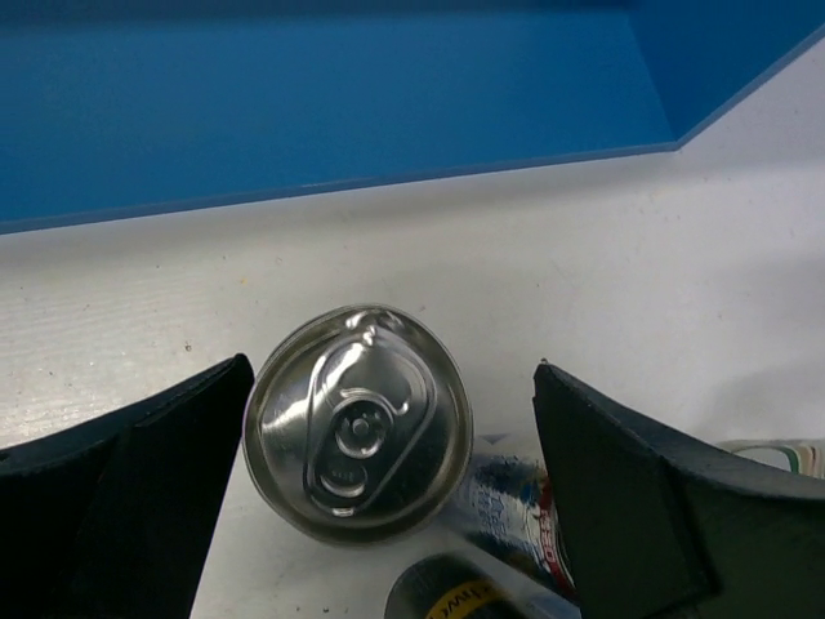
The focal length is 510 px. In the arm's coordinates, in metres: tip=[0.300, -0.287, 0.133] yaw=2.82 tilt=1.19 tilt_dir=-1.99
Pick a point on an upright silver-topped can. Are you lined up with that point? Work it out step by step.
Upright silver-topped can: pixel (356, 423)
Going straight down, the gripper lands at: (390, 372)
Offset right in the picture ≈ -0.014 m
Offset up in the picture ≈ -0.017 m
Picture right, in the arm's axes = (cos(yaw), sin(yaw)) = (cos(2.82), sin(2.82)) = (-0.949, 0.316)
Picture up, in the arm's axes = (-sin(yaw), cos(yaw)) = (-0.316, -0.949)
Move = offset right × picture right + offset up × picture up = -0.014 × (-0.949, 0.316) + (-0.017) × (-0.316, -0.949) = (0.019, 0.012) m
Goal = tip + move = (0.300, -0.287) + (0.019, 0.012) = (0.319, -0.275) m
Distance to move = √(0.019² + 0.012²) = 0.022 m
Lined up (within 0.02 m)? 0.022 ≥ 0.02, so no
